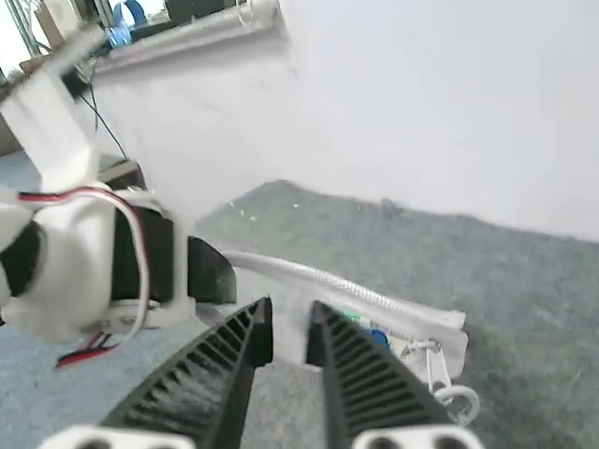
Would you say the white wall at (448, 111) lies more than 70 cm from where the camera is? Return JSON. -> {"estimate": false}
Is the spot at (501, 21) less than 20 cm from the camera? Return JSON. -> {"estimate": false}
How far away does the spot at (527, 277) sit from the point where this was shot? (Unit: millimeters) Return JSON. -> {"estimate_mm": 357}
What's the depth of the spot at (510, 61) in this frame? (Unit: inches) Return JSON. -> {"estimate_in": 15}
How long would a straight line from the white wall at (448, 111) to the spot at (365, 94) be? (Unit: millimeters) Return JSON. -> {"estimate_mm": 109}
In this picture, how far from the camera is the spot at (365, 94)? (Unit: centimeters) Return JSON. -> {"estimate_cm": 50}
